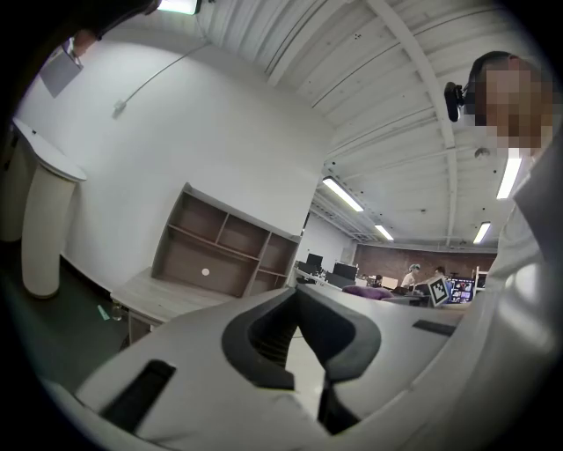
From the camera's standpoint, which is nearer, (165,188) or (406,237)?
(165,188)

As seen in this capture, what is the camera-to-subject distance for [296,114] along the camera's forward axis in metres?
1.21

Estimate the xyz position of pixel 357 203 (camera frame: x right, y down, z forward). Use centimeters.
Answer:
(139.0, -38.3, 242.0)

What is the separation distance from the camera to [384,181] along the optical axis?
2043 millimetres

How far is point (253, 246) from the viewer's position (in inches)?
38.68

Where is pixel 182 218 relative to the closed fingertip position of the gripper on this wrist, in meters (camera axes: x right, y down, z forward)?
(-0.689, -0.077, 0.625)

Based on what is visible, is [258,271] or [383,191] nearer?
[258,271]

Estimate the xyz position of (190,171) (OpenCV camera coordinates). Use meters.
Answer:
(-0.659, -0.350, 0.757)

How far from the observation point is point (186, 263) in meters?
0.74

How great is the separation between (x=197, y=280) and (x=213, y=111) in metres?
1.29

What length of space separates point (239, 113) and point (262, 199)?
78.9 centimetres

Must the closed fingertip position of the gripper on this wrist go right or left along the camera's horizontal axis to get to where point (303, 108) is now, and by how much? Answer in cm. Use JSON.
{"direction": "right", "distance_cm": 18.0}

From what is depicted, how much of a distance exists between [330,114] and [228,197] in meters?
1.57

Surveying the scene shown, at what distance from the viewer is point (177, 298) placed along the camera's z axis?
0.51 meters

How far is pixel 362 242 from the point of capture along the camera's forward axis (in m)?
5.65

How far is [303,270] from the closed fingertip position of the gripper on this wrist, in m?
3.37

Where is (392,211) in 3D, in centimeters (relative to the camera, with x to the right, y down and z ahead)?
(269.2, -27.0, 285.1)

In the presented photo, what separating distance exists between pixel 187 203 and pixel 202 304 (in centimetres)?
62.4

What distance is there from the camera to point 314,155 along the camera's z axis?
132.6 centimetres

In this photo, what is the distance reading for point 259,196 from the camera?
1.02 meters

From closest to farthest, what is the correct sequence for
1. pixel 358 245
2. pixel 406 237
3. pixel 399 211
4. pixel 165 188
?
pixel 165 188 < pixel 399 211 < pixel 406 237 < pixel 358 245

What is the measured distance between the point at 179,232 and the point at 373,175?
2.76 m

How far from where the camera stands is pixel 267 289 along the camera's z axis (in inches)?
39.37

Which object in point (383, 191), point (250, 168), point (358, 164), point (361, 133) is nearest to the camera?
point (250, 168)

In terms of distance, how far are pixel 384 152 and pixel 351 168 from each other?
2.214 feet

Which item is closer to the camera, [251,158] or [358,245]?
[251,158]

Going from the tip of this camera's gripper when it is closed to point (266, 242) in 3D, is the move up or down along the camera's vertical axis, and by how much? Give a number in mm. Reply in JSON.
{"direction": "down", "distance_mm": 86}
